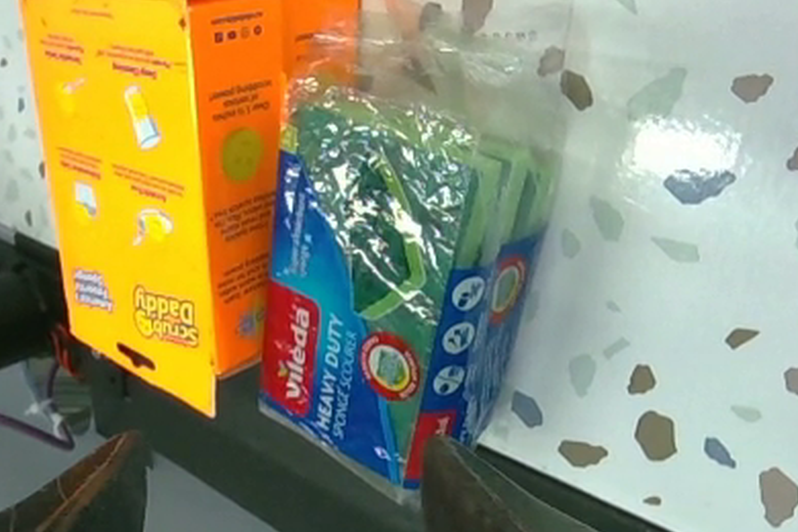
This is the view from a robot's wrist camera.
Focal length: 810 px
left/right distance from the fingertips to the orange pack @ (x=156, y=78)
Left 4 cm.
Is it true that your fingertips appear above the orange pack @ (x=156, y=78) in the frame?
No.
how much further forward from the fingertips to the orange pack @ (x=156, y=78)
~16 cm.
